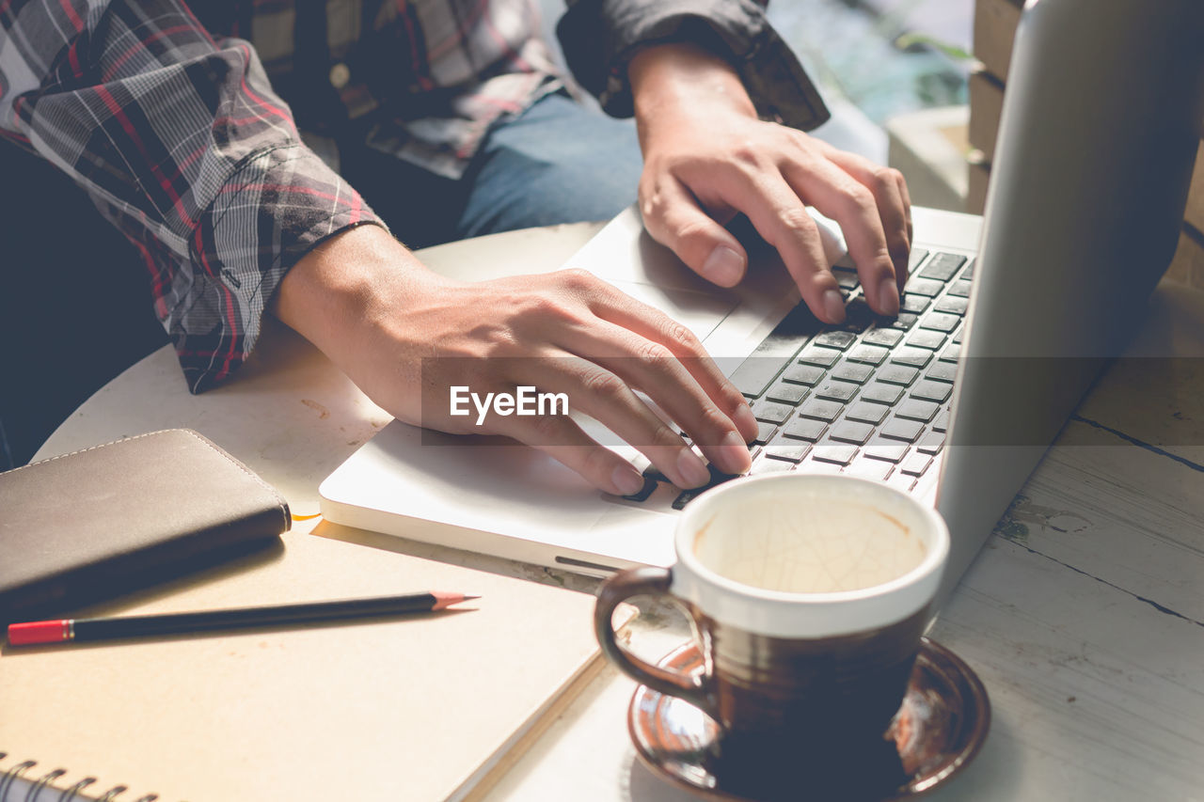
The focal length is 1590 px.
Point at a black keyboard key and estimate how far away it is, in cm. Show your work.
Location: (775, 352)
Opposite edges: (739, 390), (811, 313)
Size in the image = √((811 - 739)² + (390 - 313)²) = 105 px
Actual size ≈ 5.0 cm
Distance = focal length · actual size / size in the image = 1590 · 5.0 / 105 = 75.7 cm
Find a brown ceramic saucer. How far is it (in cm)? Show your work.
Location: (916, 729)
Opposite edges: (631, 736), (989, 717)
Size in the image = √((989 - 631)² + (736 - 717)²) = 359 px
Actual size ≈ 12.2 cm
Distance = focal length · actual size / size in the image = 1590 · 12.2 / 359 = 54.0 cm
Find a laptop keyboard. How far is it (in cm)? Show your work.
Location: (856, 383)
Opposite edges: (675, 509), (972, 277)
Size in the image = √((972 - 675)² + (509 - 277)²) = 377 px
Actual size ≈ 17.1 cm
Distance = focal length · actual size / size in the image = 1590 · 17.1 / 377 = 72.1 cm
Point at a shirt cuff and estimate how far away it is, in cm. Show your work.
Location: (252, 256)
Opposite edges: (182, 366), (317, 157)
Size in the image = √((317 - 182)² + (366 - 157)²) = 249 px
Actual size ≈ 12.4 cm
Distance = focal length · actual size / size in the image = 1590 · 12.4 / 249 = 79.2 cm
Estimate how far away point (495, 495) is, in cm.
67.1
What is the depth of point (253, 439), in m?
0.748
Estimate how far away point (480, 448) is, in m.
0.706
